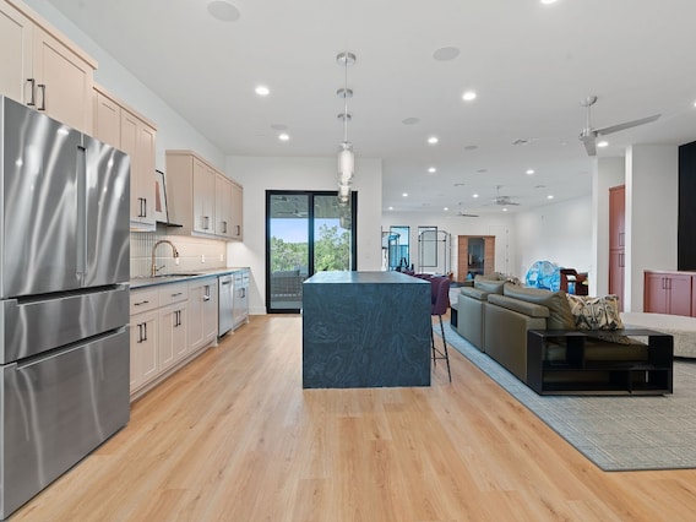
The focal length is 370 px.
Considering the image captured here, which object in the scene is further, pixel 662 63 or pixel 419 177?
pixel 419 177

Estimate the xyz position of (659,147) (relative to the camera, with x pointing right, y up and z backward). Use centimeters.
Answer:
(526, 191, -605)

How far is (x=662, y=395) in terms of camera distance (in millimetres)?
2933

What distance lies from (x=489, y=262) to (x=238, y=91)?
42.3 ft

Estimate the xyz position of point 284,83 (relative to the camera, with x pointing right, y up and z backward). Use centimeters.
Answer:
(-68, 192, -408)

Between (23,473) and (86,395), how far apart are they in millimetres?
441

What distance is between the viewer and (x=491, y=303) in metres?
4.08

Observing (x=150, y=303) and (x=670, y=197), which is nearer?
(x=150, y=303)

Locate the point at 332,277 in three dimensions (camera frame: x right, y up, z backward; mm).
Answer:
(-150, -169, -3806)

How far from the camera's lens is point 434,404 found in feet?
9.31

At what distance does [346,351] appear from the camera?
3219mm

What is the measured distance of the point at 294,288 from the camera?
7.32 meters

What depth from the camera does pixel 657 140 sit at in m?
5.78

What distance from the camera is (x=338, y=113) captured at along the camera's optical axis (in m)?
4.86

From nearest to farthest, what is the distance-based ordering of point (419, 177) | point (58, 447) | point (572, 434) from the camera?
1. point (58, 447)
2. point (572, 434)
3. point (419, 177)

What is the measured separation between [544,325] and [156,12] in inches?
159

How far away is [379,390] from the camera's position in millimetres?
3177

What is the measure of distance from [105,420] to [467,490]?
2107 mm

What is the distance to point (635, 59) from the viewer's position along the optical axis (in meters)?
3.41

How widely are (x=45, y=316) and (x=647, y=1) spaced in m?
4.31

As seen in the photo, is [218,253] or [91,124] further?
[218,253]

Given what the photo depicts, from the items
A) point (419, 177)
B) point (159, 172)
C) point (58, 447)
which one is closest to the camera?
point (58, 447)

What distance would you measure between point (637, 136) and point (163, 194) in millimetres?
6909
